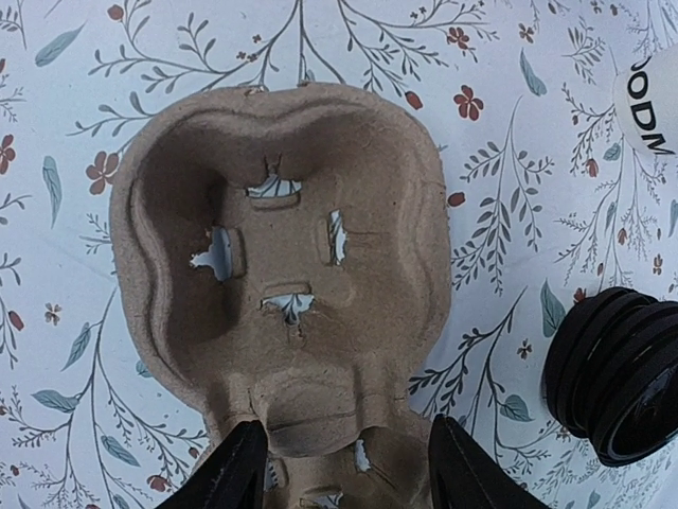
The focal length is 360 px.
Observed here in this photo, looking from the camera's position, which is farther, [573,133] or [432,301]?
[573,133]

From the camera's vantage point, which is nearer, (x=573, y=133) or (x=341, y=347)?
(x=341, y=347)

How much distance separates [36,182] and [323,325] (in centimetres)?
14.4

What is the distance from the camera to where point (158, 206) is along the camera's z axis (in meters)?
0.102

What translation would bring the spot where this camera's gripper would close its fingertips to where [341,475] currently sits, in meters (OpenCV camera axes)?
(-0.001, 0.059, 0.063)

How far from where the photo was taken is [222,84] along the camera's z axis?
134 millimetres

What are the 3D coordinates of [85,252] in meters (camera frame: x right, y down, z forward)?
(-0.110, 0.000, 0.129)

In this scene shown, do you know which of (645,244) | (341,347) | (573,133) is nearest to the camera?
(341,347)

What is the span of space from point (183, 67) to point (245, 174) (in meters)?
0.060

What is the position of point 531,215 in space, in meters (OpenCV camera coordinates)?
(0.099, -0.019, 0.169)

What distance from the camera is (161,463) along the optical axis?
0.469 ft

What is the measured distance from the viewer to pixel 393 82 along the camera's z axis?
0.487 feet

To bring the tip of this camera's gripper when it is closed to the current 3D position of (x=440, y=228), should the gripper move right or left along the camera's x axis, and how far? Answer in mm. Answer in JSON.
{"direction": "right", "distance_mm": 31}

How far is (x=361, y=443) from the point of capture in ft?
0.503

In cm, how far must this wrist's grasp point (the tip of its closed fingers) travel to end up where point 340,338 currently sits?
4.0

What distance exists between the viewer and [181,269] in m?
0.108

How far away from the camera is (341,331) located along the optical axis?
0.131 meters

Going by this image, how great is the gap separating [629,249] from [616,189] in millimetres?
43

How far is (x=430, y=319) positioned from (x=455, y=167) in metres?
0.078

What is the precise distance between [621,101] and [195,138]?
24.4cm

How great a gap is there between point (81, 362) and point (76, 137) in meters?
0.101

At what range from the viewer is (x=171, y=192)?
10.8 cm

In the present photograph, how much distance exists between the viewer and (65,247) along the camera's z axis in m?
0.126

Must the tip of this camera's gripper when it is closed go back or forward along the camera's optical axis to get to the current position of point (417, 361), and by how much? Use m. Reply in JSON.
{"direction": "forward", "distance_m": 0.023}

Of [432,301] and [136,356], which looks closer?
[432,301]

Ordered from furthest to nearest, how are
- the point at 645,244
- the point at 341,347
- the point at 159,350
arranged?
the point at 645,244
the point at 341,347
the point at 159,350

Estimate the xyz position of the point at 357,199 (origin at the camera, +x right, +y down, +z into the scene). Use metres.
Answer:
(0.006, -0.020, 0.135)
